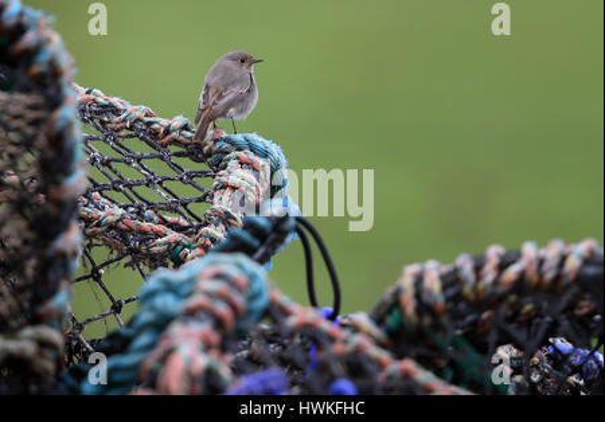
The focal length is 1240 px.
At what distance from the camera does point 191,245 appear?
Answer:
98.2 cm
Between point 58,229 and the small brown bird at 227,92, how far is it?
Answer:
79.0 cm
Which lies at the greater depth: the small brown bird or point 58,229?
Answer:
the small brown bird
distance point 191,245 and point 273,359
Answer:
19.1 cm
For this image, determine the depth of point 273,359.
Answer:
81.8 cm
What's the range from the camera to point 45,140?
Answer:
77.2 cm
